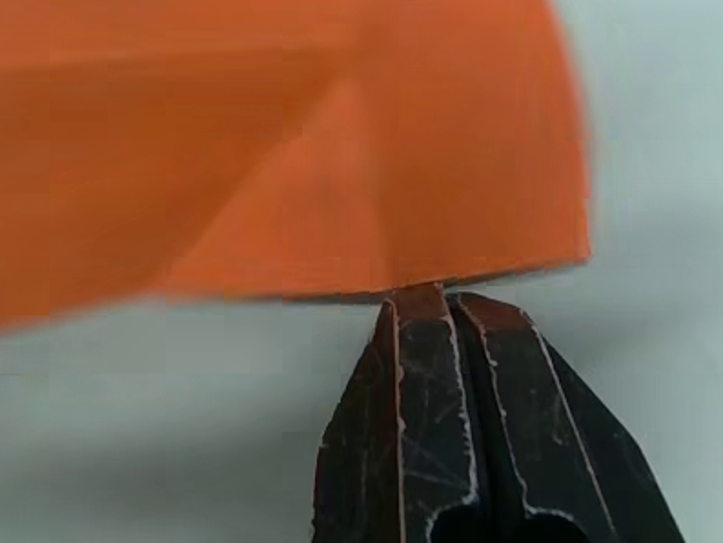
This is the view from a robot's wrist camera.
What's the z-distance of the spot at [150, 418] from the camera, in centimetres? Approx. 9.5 centimetres.
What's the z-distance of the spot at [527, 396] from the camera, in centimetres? Approx. 6.9 centimetres.
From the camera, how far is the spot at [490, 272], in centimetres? Approx. 10.1 centimetres.
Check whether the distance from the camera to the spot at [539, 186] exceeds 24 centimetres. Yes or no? No.
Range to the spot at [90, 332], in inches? Approx. 3.6 inches.
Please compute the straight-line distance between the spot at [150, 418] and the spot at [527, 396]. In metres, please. Approx. 0.051 metres.
